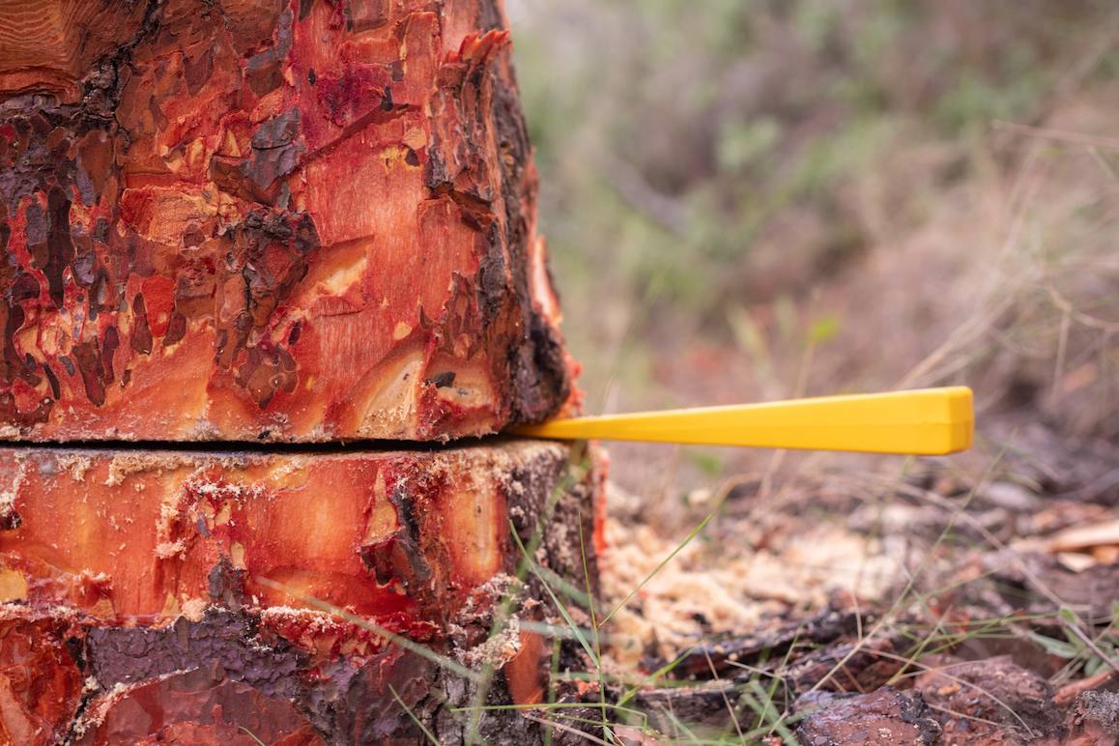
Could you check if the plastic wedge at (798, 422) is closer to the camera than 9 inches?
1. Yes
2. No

2

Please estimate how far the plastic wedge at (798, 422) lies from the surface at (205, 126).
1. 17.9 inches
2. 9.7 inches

2

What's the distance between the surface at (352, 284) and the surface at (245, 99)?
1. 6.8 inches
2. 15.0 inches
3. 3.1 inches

3

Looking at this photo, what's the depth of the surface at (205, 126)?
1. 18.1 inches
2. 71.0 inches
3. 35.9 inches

1

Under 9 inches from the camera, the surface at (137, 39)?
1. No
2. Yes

1

